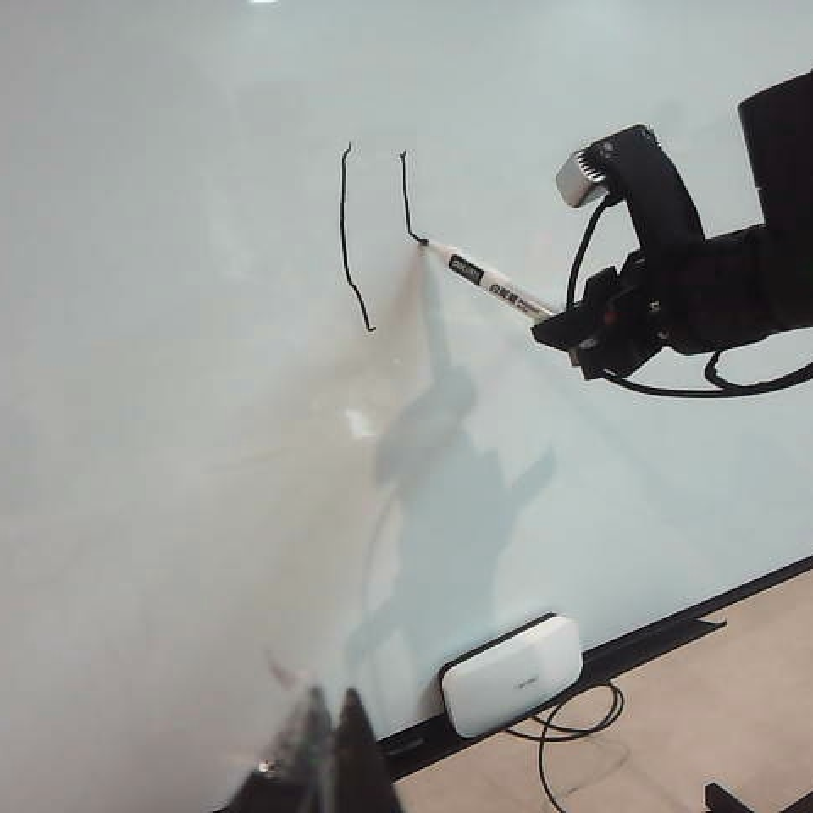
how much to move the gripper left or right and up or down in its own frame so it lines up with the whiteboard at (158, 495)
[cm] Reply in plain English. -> Move 15.5 centimetres to the left and 21.4 centimetres down.
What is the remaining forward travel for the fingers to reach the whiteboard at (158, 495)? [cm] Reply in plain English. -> 34.6 centimetres ahead.
